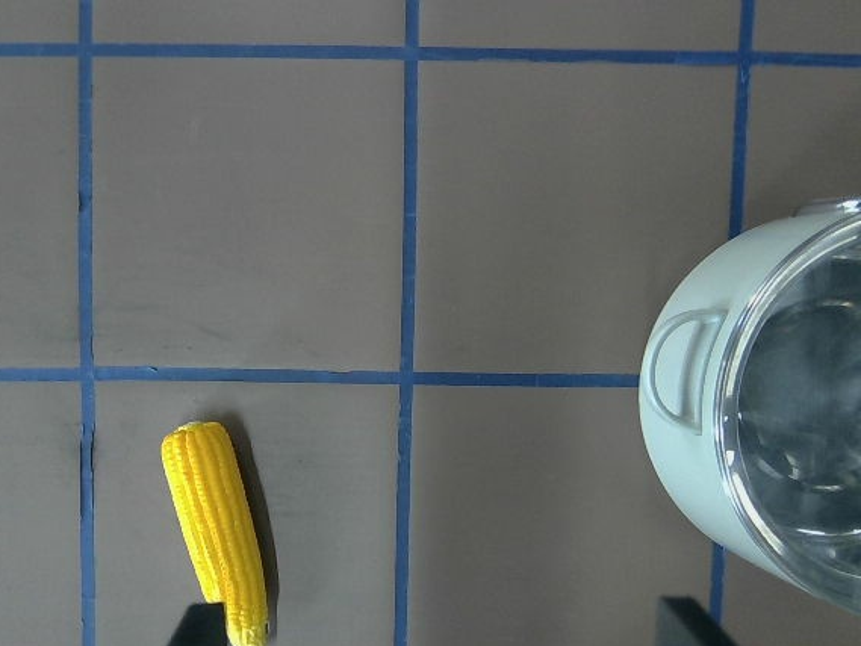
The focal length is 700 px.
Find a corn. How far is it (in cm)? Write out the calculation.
Position in the image: (200, 462)
Edges: (189, 553), (254, 535)
Span in the image = sqrt((254 - 189)^2 + (553 - 535)^2) = 67 px
Actual span ≈ 4.7 cm
Depth = focal length * actual span / span in the image = 700 * 4.7 / 67 = 49.1 cm
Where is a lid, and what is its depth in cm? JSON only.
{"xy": [789, 385], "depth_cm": 48.7}
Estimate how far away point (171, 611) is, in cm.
54.0
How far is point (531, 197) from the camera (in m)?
0.519
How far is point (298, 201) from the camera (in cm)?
52.1
